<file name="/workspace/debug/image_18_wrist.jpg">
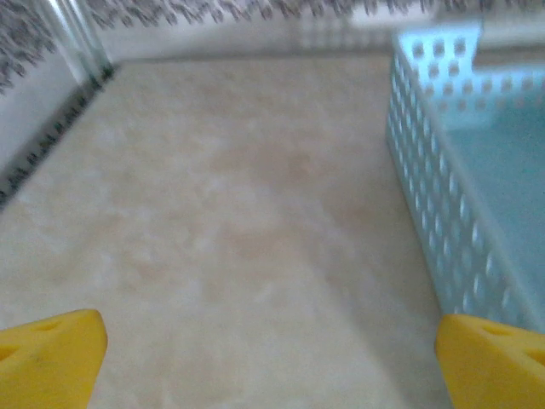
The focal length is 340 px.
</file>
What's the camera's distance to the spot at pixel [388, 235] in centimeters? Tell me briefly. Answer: About 22.5 centimeters.
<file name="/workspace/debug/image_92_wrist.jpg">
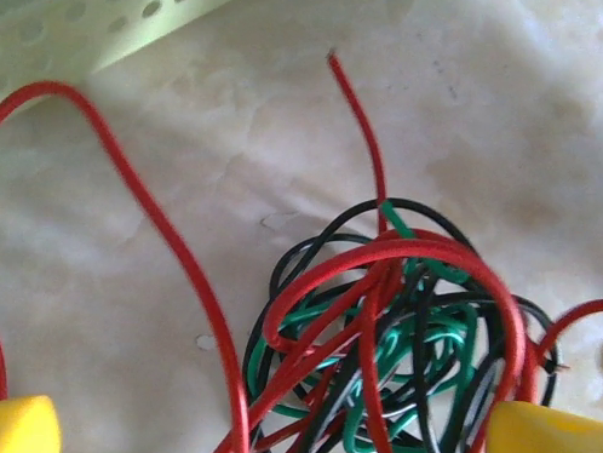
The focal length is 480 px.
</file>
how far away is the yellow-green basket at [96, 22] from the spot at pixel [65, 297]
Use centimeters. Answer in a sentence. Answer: I get 9.0 centimeters.
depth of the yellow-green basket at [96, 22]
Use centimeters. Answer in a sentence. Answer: The depth is 15.1 centimeters.
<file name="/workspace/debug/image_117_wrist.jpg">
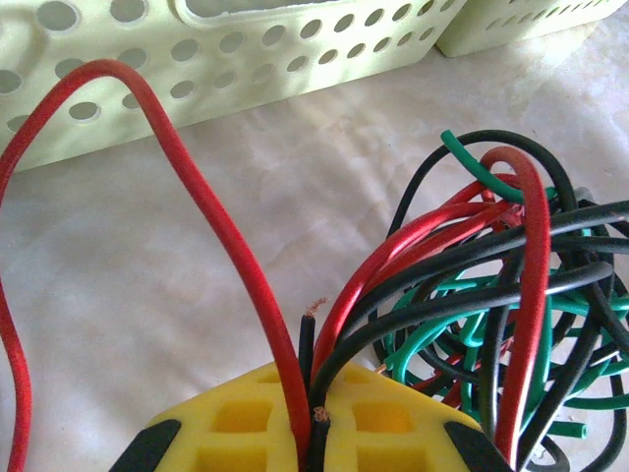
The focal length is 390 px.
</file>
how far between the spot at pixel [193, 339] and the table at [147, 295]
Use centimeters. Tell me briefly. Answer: 1.9 centimeters or so.
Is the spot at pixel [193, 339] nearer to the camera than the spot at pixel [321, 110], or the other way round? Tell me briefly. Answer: Should be the spot at pixel [193, 339].
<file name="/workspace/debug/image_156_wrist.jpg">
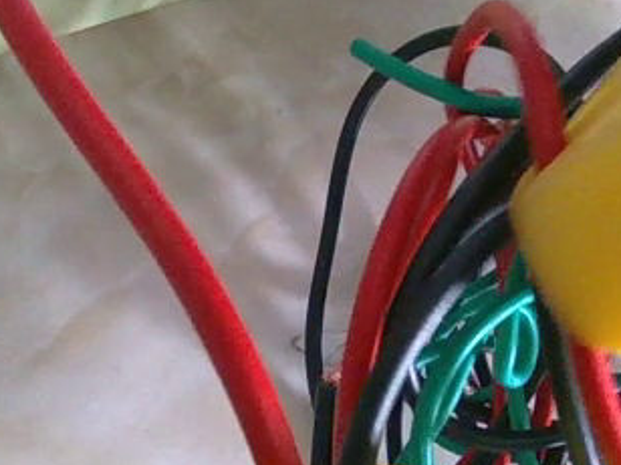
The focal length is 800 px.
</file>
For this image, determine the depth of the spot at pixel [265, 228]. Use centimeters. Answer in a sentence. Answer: The depth is 17.3 centimeters.
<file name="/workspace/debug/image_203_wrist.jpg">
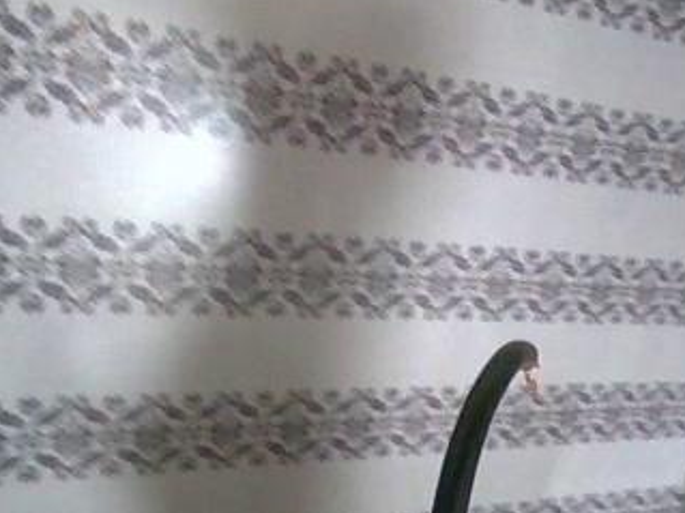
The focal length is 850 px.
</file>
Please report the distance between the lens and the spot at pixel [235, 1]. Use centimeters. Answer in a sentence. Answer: Its depth is about 61.6 centimeters.
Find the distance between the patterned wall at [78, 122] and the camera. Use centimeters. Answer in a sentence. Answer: That's 59.6 centimeters.
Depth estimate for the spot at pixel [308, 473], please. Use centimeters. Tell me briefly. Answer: 73.6 centimeters from the camera.
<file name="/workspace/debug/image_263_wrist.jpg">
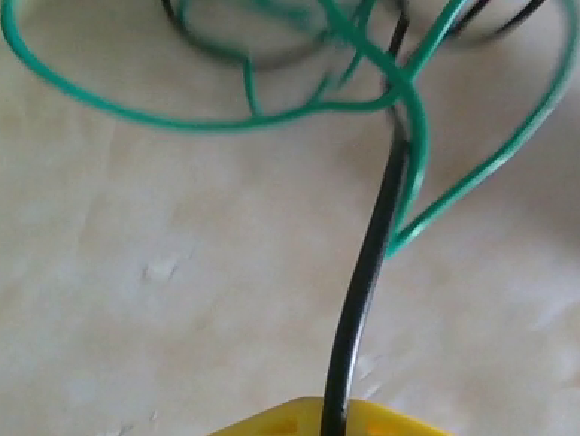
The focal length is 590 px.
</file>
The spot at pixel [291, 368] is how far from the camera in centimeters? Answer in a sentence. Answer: I'd estimate 18.7 centimeters.
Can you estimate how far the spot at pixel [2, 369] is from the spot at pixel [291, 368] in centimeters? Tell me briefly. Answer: ~8.3 centimeters
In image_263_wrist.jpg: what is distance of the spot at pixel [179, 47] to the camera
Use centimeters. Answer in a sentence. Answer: It's 21.5 centimeters away.
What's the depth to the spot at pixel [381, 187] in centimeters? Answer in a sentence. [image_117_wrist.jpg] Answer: It's about 16.2 centimeters away.
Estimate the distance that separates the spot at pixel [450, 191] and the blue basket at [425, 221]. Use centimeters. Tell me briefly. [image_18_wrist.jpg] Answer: Somewhere around 4.5 centimeters.
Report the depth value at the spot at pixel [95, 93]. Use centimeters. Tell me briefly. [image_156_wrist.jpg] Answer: Roughly 17.3 centimeters.
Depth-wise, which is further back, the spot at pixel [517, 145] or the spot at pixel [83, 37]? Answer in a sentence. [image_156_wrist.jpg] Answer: The spot at pixel [83, 37] is deeper.
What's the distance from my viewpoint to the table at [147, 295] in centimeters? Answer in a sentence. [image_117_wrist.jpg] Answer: The depth is 11.8 centimeters.
